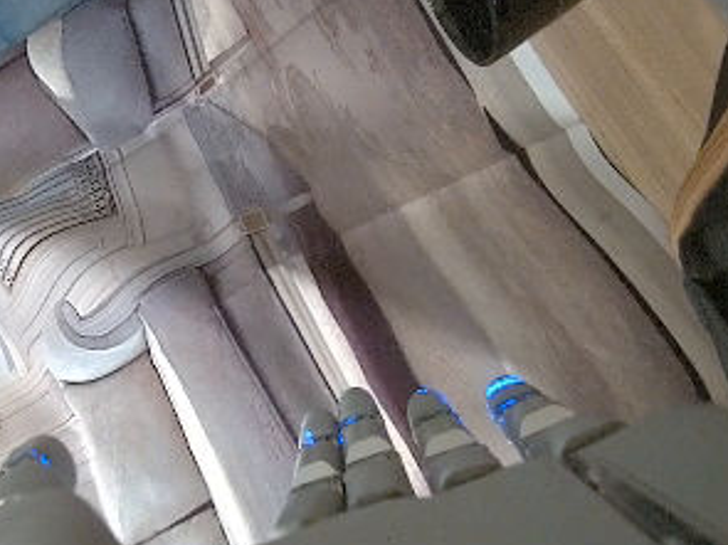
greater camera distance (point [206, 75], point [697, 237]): point [206, 75]
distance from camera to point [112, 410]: 54.0 centimetres
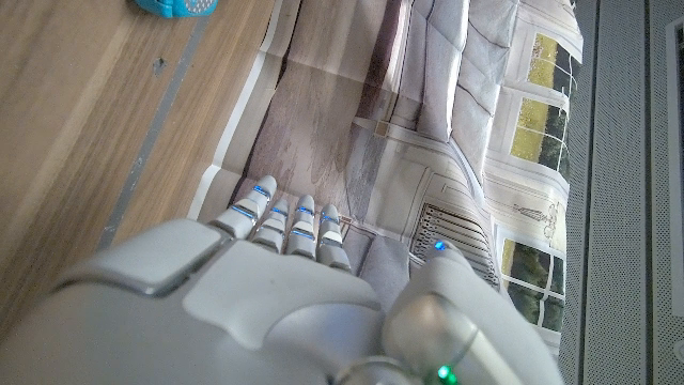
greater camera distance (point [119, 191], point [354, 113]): point [354, 113]
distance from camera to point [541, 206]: 59.1 centimetres
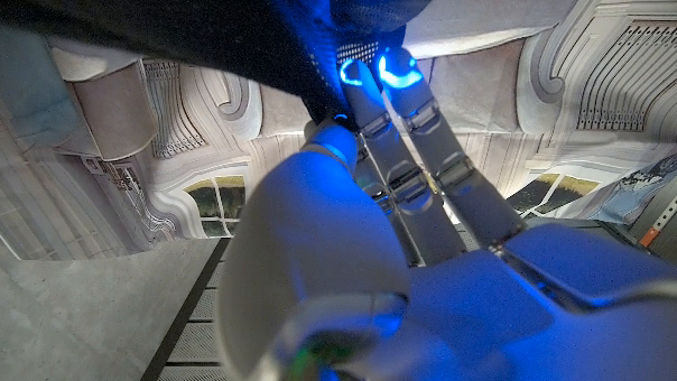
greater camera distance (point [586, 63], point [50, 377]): point [50, 377]
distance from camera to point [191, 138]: 55.4 centimetres
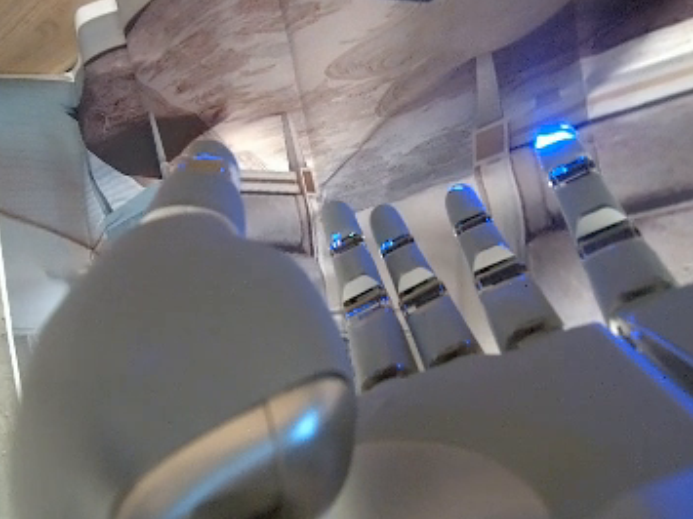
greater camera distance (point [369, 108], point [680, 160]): point [369, 108]
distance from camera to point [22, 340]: 61.0 centimetres
